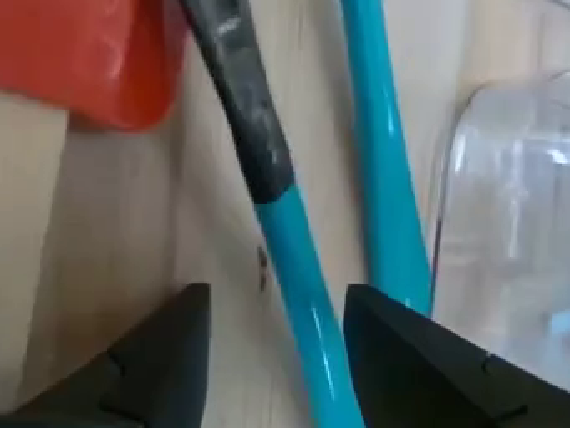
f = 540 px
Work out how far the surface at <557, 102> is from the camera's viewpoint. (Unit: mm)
About 219 mm

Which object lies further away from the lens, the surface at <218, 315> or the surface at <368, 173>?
The surface at <368, 173>

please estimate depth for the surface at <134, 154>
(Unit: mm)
About 96 mm

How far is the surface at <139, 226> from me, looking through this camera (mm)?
About 99 mm

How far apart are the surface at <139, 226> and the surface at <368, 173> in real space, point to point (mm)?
About 62 mm

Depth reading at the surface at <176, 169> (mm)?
About 103 mm

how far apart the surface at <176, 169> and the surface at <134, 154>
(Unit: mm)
About 9 mm

